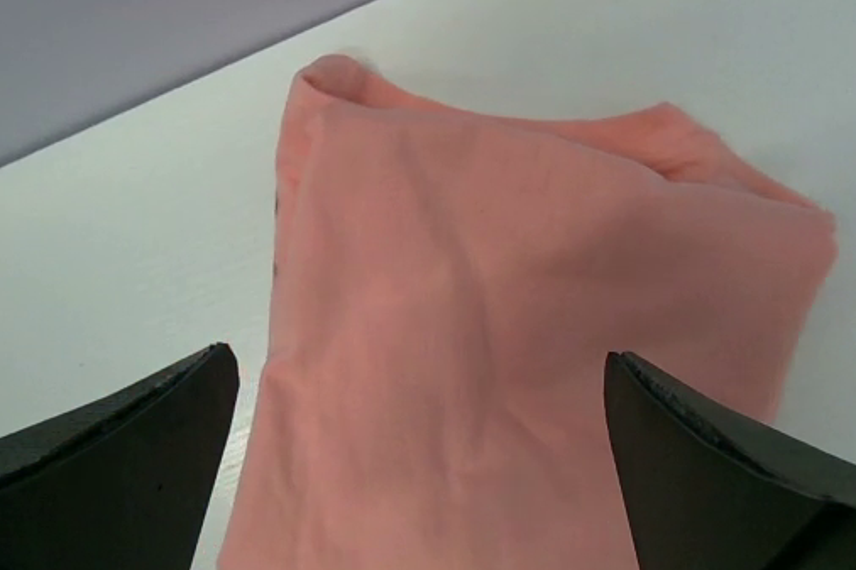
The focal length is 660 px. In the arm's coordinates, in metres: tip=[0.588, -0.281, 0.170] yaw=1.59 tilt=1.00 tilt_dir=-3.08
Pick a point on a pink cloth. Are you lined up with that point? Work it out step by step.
Pink cloth: at (430, 504)
Going straight down, the gripper lands at: (452, 361)
Error right in the picture ≈ -0.009 m
Error up in the picture ≈ -0.056 m
Picture right, in the arm's axes = (cos(yaw), sin(yaw)) = (cos(1.59), sin(1.59)) = (-0.019, 1.000)
Picture up, in the arm's axes = (-sin(yaw), cos(yaw)) = (-1.000, -0.019)
Move = error right * picture right + error up * picture up = -0.009 * (-0.019, 1.000) + (-0.056) * (-1.000, -0.019) = (0.056, -0.008) m
New position = tip + move = (0.588, -0.281) + (0.056, -0.008) = (0.644, -0.289) m
Distance to move = sqrt(0.056^2 + (-0.008)^2) = 0.057 m
Lined up (within 0.02 m)? 0.057 >= 0.02, so no
